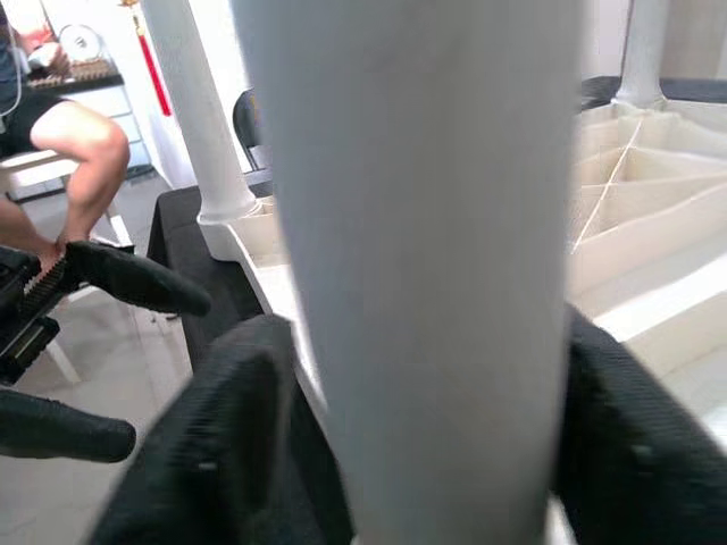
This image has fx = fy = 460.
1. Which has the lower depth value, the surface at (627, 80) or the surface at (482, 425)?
The surface at (482, 425)
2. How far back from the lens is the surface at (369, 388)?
6.1 centimeters
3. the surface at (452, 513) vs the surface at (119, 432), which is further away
The surface at (119, 432)
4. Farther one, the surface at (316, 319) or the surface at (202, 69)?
The surface at (202, 69)
